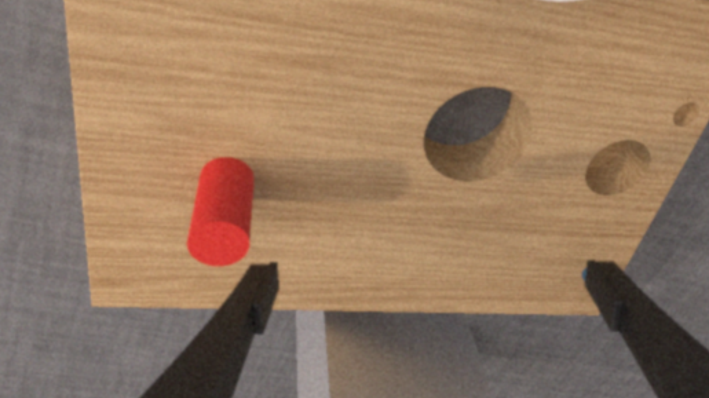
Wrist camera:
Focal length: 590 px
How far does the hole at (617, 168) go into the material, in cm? 1.9 cm
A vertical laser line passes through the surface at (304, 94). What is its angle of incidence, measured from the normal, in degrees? 0°
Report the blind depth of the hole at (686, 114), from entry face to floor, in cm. 0.6 cm
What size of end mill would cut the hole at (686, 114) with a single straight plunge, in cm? 1.0 cm
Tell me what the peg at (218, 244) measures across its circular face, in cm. 1.8 cm
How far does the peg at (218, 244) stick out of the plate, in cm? 3.3 cm
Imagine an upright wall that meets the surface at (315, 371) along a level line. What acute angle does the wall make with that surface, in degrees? 0°
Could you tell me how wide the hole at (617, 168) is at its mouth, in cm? 2.7 cm
